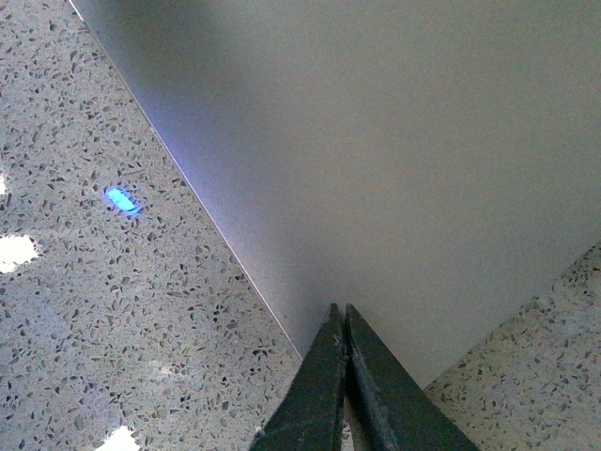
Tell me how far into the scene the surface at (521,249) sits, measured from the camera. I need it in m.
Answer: 0.137 metres or so.
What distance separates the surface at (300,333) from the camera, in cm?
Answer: Close to 12.5 centimetres.
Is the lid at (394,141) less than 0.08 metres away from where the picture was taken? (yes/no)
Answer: no
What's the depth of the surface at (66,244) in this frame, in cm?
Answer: The surface at (66,244) sits about 13.8 centimetres away.
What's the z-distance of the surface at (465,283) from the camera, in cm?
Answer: 13.2 centimetres, roughly.
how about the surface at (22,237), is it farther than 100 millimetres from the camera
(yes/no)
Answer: yes
